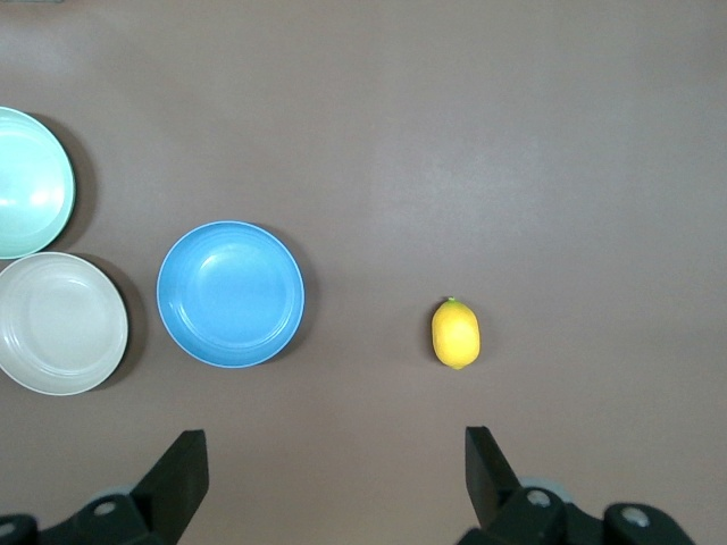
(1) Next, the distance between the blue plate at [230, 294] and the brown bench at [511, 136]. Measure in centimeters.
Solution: Around 43.1 cm.
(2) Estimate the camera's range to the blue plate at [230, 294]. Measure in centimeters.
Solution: 59.7 cm, roughly.
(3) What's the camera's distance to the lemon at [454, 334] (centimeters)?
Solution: Approximately 54.1 cm.
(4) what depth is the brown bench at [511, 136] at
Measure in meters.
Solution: The depth is 0.576 m.
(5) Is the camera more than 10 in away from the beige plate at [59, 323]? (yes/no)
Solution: yes
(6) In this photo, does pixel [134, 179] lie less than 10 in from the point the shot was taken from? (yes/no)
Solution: no
